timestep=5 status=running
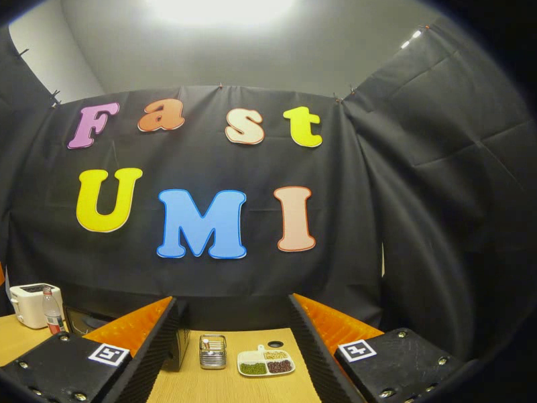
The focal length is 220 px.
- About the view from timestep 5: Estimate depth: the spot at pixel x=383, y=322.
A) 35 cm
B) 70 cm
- B)
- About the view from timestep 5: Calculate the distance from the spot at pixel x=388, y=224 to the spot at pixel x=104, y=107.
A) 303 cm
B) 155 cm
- B)
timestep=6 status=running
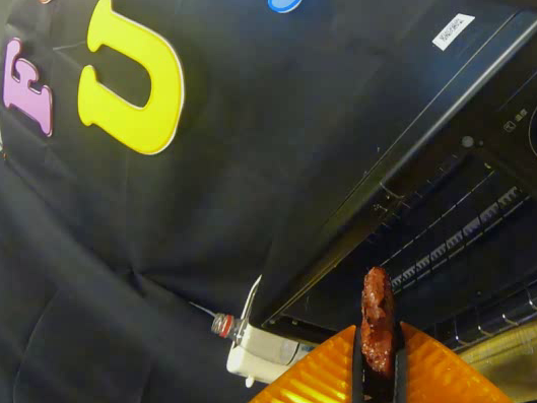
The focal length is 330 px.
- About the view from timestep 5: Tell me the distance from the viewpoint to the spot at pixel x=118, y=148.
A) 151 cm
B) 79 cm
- B)
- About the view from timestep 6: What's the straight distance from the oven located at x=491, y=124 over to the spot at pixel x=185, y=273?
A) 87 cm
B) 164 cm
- A)
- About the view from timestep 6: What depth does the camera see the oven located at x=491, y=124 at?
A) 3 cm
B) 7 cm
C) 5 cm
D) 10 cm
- D)
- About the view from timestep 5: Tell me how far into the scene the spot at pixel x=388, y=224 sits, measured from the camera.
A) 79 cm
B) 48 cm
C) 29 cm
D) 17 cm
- A)
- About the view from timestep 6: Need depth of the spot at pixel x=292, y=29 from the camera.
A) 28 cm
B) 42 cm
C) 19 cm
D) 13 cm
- B)
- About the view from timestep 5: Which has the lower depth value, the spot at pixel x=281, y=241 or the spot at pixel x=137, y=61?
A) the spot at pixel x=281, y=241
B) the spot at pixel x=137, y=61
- A)
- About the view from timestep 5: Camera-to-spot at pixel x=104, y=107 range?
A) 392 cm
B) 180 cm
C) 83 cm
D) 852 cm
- C)
